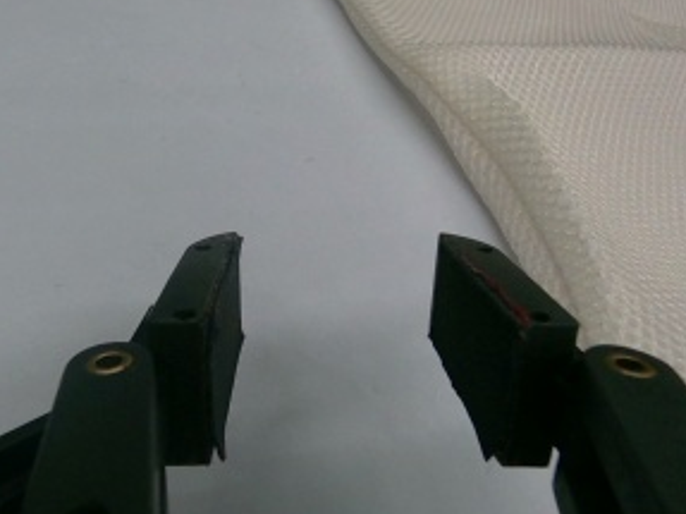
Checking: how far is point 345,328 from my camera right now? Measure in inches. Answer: 5.6
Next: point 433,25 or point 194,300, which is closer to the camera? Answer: point 194,300
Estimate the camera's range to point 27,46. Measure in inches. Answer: 7.5
